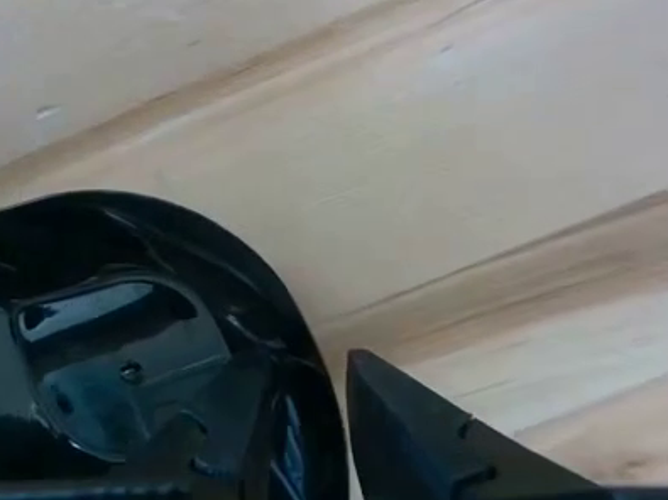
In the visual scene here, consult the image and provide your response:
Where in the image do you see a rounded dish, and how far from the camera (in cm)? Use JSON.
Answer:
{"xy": [60, 355], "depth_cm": 10.6}

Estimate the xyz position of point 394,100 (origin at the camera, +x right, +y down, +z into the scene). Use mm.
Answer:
(11, -28, 107)

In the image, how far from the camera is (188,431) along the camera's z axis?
68 millimetres

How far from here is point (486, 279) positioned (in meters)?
0.120

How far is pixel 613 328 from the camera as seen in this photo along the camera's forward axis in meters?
0.128

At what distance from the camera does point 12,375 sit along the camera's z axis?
0.349 ft

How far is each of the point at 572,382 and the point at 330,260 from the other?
0.064 m

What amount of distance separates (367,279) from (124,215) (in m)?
0.051

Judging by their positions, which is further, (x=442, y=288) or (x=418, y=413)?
(x=442, y=288)

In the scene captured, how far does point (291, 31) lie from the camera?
0.330 feet

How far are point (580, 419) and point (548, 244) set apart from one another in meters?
0.046

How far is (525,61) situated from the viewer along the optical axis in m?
0.107

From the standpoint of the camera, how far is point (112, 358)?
108mm

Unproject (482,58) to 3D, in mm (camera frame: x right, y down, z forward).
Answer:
(27, -35, 106)

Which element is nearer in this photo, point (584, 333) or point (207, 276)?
point (207, 276)

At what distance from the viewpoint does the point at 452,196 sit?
0.374 ft

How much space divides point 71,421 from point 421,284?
3.16 inches

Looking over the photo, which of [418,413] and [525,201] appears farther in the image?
[525,201]
